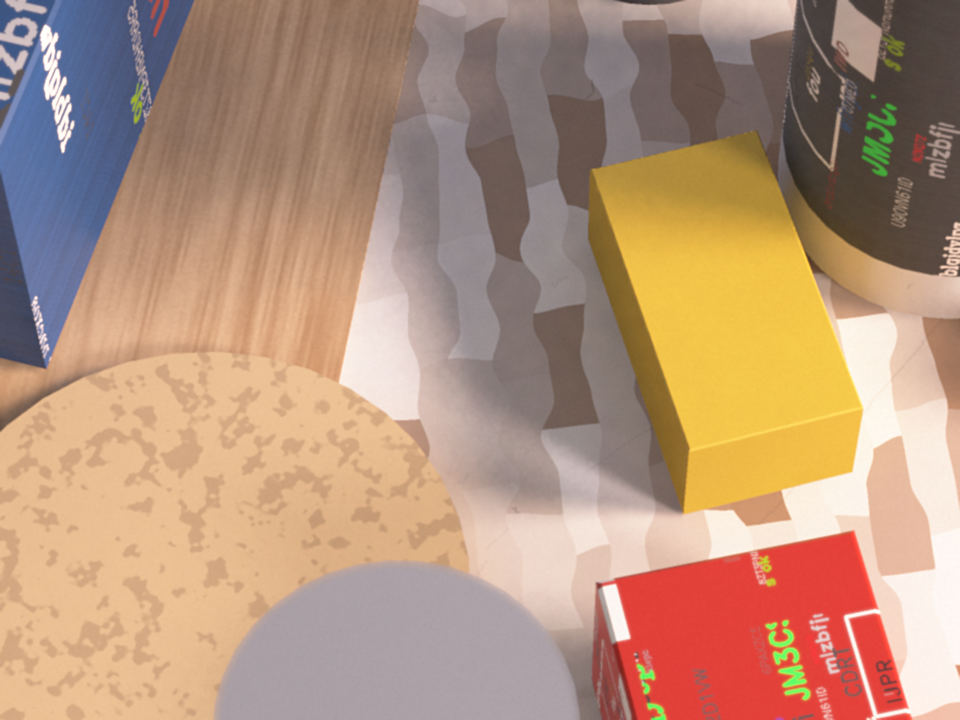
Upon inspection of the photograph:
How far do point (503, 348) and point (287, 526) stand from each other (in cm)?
5.6

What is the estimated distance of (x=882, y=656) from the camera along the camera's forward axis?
1.895 ft

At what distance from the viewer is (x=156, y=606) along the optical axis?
622 millimetres

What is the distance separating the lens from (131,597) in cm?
62.3

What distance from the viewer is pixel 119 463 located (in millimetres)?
637

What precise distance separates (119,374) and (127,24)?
65 millimetres

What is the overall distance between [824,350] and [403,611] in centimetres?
34.1

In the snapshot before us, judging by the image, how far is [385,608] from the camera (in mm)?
292

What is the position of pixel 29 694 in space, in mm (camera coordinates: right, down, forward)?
(-79, 59, 614)

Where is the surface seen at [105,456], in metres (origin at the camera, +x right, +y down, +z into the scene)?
(-0.068, 0.018, 0.638)

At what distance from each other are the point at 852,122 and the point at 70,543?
159 mm

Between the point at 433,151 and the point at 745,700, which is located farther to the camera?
the point at 433,151

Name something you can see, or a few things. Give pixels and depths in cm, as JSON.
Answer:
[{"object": "block", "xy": [723, 322], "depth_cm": 62.8}]

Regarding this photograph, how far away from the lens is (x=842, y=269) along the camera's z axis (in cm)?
65.6

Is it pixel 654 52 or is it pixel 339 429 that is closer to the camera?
pixel 339 429

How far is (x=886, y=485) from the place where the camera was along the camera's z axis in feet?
2.10

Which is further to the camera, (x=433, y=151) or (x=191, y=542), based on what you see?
(x=433, y=151)

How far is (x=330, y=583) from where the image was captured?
29.3cm
